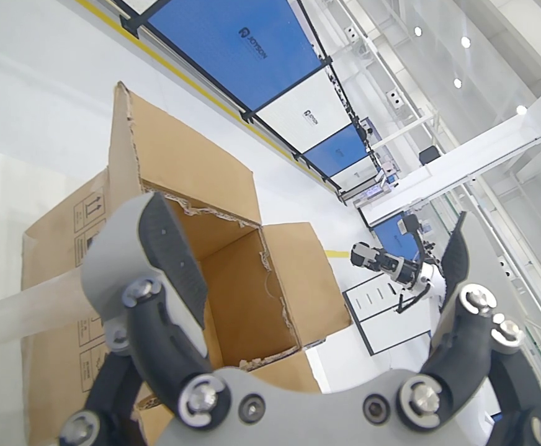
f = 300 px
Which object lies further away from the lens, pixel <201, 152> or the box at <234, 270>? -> The box at <234, 270>
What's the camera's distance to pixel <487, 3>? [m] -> Approximately 4.354 m
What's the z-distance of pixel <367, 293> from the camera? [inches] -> Approximately 120.0 in
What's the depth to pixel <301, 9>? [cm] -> Approximately 224.9 cm
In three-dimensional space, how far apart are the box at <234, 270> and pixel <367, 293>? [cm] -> Approximately 276.0 cm
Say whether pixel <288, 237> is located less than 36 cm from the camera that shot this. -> No
